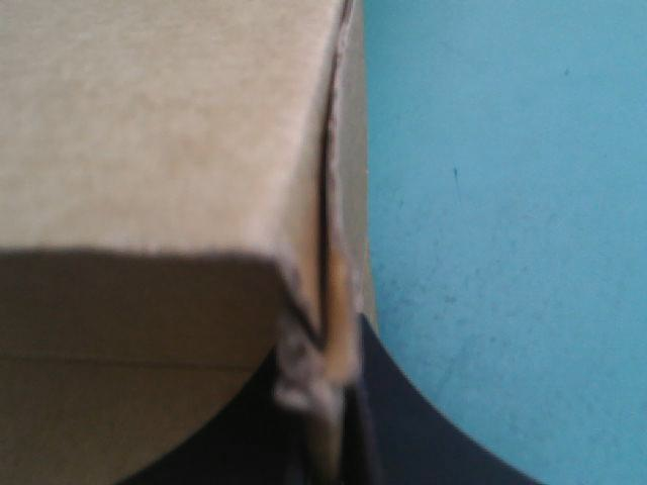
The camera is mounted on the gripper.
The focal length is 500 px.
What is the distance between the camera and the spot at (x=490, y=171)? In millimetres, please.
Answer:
256
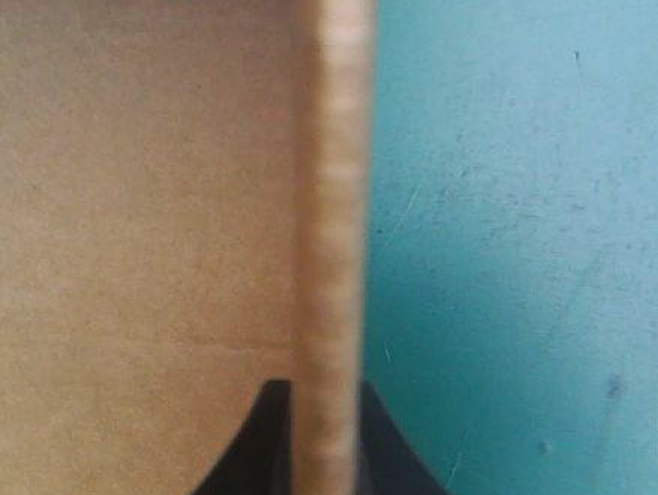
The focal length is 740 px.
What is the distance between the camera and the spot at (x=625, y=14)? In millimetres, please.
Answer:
331
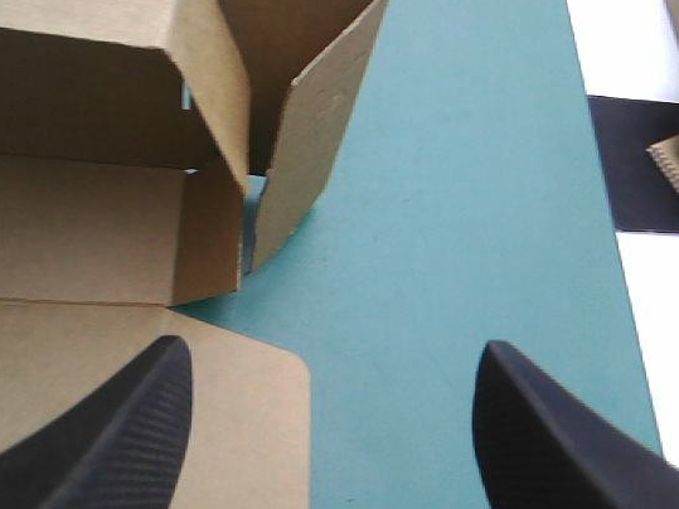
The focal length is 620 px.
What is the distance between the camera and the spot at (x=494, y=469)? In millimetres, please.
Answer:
112
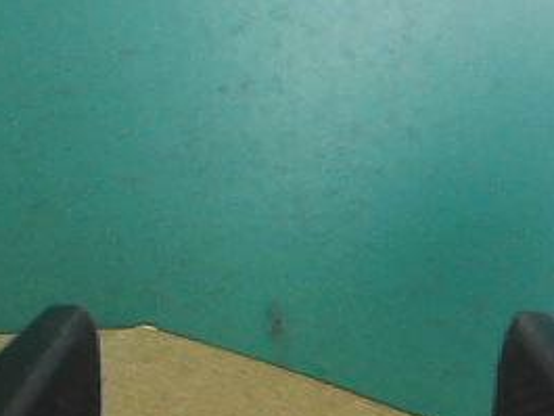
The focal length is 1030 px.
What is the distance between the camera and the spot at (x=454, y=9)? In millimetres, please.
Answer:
237
